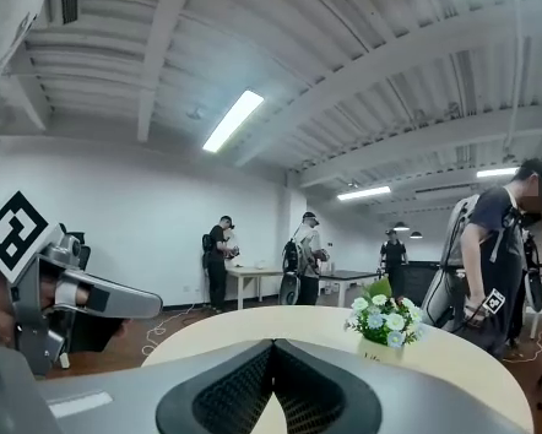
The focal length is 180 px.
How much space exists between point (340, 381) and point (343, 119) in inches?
121.09

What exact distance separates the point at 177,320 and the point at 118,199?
204.7 cm

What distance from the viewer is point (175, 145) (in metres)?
3.003

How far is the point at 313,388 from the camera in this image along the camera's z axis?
59mm

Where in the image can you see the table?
(467, 375)

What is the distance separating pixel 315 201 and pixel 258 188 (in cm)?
161.2

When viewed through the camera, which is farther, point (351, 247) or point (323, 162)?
point (351, 247)

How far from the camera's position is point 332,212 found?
496.7 centimetres

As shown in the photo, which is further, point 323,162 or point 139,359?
point 323,162

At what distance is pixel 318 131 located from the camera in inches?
113.76

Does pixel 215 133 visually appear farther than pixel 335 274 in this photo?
No

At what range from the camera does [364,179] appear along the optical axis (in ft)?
14.247

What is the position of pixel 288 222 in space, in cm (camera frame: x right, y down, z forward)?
(38.4, 11.4, 399.4)

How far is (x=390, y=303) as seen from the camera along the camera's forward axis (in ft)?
1.195

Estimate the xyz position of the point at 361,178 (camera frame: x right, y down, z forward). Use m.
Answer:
(2.169, -0.988, 4.272)

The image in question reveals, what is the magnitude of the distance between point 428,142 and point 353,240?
131.51 inches

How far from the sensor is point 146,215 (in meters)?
2.634

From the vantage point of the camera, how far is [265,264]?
320.3 cm
